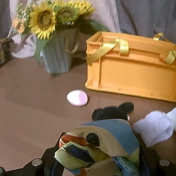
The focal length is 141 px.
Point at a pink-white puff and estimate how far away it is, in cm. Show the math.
Pixel: (77, 98)
Edges: (66, 98), (88, 98)
Size in the image = 88 − 66 = 22 px
Real size ≈ 5.5 cm
Distance from the camera = focal length × real size ÷ size in the image = 141 × 5.5 ÷ 22 = 35.2 cm
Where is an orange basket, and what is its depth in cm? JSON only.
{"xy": [136, 71], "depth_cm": 34.7}
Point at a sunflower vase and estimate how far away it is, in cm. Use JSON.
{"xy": [56, 53], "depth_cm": 42.4}
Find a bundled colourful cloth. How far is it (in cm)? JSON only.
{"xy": [100, 150], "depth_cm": 8.2}
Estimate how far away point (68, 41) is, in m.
0.41
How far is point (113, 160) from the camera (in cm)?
8.0
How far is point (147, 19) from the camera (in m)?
0.44
